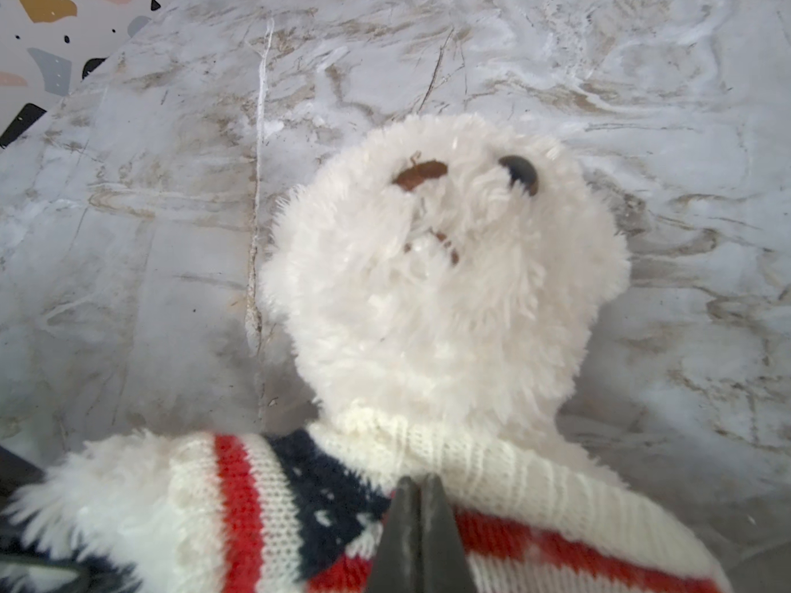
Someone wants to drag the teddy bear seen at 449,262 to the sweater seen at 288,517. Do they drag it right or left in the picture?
Left
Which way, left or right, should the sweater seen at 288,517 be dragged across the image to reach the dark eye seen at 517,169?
Right
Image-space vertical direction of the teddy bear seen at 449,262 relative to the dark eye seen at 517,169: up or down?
Down
